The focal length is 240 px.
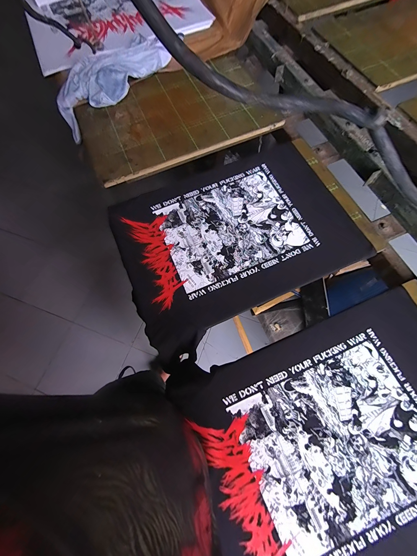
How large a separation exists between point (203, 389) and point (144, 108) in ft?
2.74

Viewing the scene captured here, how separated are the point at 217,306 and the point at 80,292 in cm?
129.5

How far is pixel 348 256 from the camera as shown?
547 mm

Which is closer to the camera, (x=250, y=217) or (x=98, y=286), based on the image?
(x=250, y=217)

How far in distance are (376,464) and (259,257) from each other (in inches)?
17.25

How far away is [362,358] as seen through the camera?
0.48 meters

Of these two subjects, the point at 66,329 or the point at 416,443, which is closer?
the point at 416,443

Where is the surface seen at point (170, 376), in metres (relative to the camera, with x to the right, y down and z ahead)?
(-0.077, 0.199, 0.482)

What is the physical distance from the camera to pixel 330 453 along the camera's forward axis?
422 mm

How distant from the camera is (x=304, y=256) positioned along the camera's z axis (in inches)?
22.03

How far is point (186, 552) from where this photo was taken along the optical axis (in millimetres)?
238

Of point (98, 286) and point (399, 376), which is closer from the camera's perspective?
point (399, 376)

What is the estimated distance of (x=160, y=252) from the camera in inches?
22.69

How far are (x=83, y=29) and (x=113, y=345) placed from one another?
4.672ft

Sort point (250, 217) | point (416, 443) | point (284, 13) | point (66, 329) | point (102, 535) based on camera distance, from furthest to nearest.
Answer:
point (66, 329) → point (284, 13) → point (250, 217) → point (416, 443) → point (102, 535)

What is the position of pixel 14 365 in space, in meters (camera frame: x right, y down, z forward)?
(-1.117, 0.506, 1.370)

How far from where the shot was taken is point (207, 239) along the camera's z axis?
58.5 cm

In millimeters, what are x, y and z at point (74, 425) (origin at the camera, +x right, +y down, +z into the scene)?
(-142, 157, 252)

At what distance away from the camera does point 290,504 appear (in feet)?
1.31

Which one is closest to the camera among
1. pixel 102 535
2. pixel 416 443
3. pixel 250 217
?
pixel 102 535

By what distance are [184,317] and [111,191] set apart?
4.520 ft

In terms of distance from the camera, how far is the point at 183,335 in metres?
0.51

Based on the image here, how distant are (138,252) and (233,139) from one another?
0.45 meters
